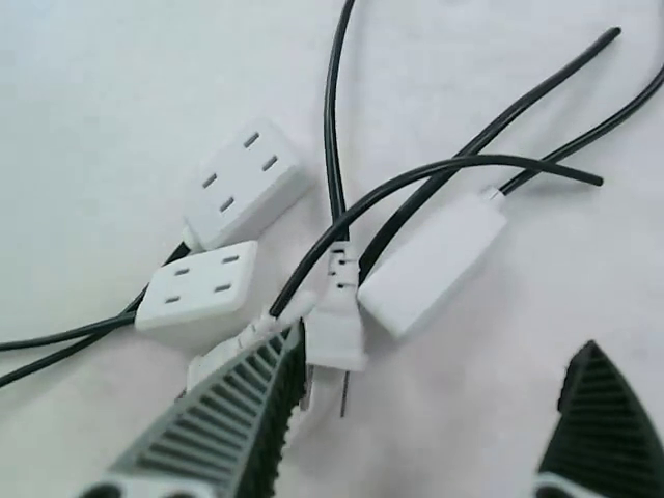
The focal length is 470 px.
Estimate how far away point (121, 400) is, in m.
0.196
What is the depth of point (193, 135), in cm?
20.6
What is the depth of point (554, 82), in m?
0.164
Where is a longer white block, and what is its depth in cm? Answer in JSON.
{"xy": [430, 265], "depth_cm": 14.4}
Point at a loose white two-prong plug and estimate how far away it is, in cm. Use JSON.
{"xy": [338, 327], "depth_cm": 14.8}
